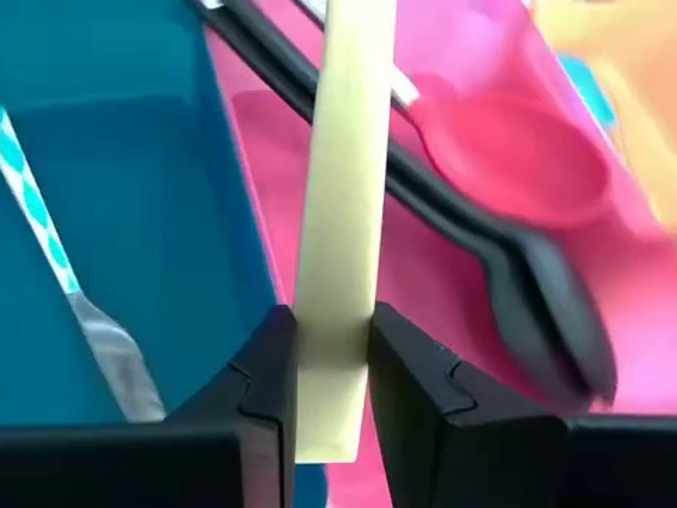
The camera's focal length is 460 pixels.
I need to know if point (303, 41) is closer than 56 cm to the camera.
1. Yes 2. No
1. Yes
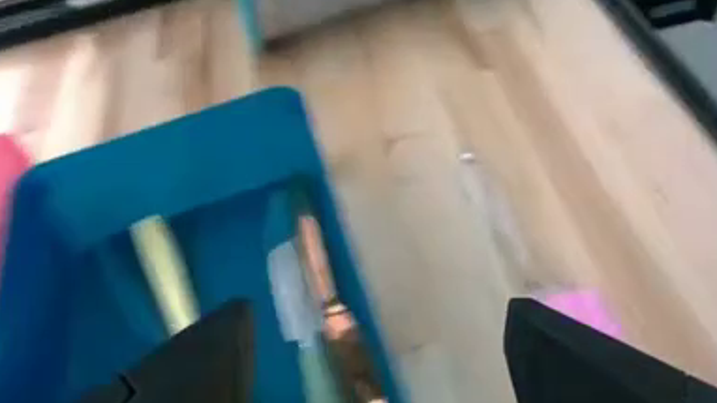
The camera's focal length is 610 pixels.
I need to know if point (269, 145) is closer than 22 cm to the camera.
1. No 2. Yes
1. No
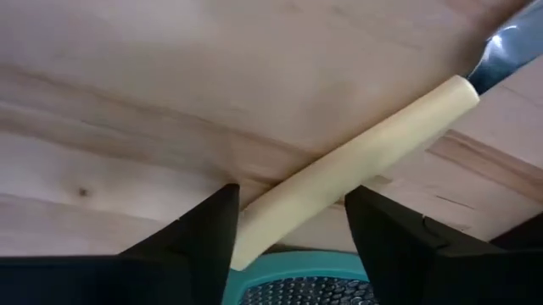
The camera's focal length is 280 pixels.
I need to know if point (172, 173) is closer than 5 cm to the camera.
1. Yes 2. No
2. No
